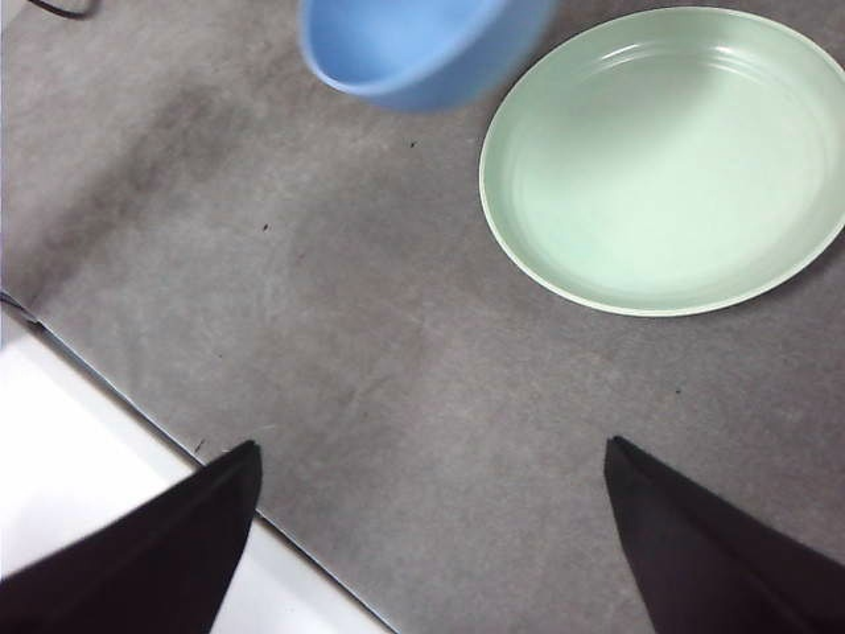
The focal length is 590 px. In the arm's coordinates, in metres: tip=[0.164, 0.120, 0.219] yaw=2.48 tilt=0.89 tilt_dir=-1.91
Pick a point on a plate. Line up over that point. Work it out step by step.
Plate: pixel (666, 160)
Going straight down, the gripper lands at: (576, 547)
Error right in the picture ~ 0.073 m
Error up in the picture ~ 0.211 m
Picture right, in the arm's axes = (cos(yaw), sin(yaw)) = (cos(2.48), sin(2.48)) = (-0.789, 0.614)
Picture up, in the arm's axes = (-sin(yaw), cos(yaw)) = (-0.614, -0.789)
Move = error right * picture right + error up * picture up = 0.073 * (-0.789, 0.614) + 0.211 * (-0.614, -0.789) = (-0.187, -0.122) m
Goal = tip + move = (0.164, 0.120) + (-0.187, -0.122) = (-0.023, -0.002) m
Length of the move = sqrt((-0.187)**2 + (-0.122)**2) = 0.223 m
Lined up before moving (within 0.02 m)? 0.223 >= 0.02, so no
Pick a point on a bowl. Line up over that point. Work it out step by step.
Bowl: pixel (416, 46)
Going straight down, the gripper lands at: (576, 547)
Error right in the picture ~ -0.062 m
Error up in the picture ~ 0.284 m
Picture right, in the arm's axes = (cos(yaw), sin(yaw)) = (cos(2.48), sin(2.48)) = (-0.789, 0.614)
Picture up, in the arm's axes = (-sin(yaw), cos(yaw)) = (-0.614, -0.789)
Move = error right * picture right + error up * picture up = -0.062 * (-0.789, 0.614) + 0.284 * (-0.614, -0.789) = (-0.125, -0.262) m
Goal = tip + move = (0.164, 0.120) + (-0.125, -0.262) = (0.039, -0.142) m
Length of the move = sqrt((-0.125)**2 + (-0.262)**2) = 0.290 m
Lined up before moving (within 0.02 m)? 0.290 >= 0.02, so no
